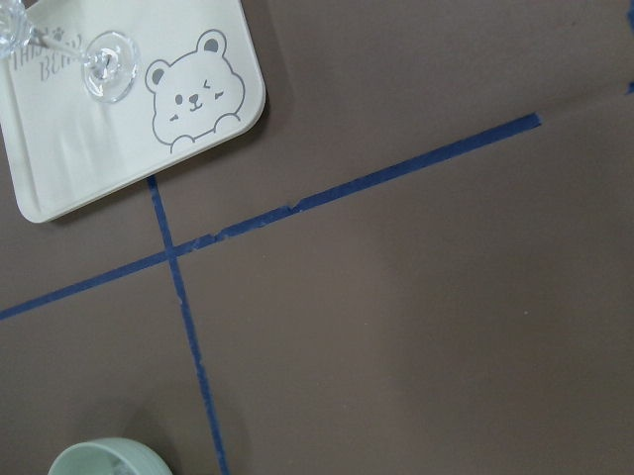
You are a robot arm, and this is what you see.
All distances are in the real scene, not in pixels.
Please determine how far apart point x=586, y=154 and point x=551, y=251 are. Tell me briefly. Answer: About 68 millimeters, straight-line.
What depth would a depth sensor at the camera report for point x=551, y=251? Tell me briefly. Answer: 309 millimeters or so.
What distance separates point x=280, y=308 from point x=583, y=315? Answer in a sentence. Answer: I'd say 224 millimeters.
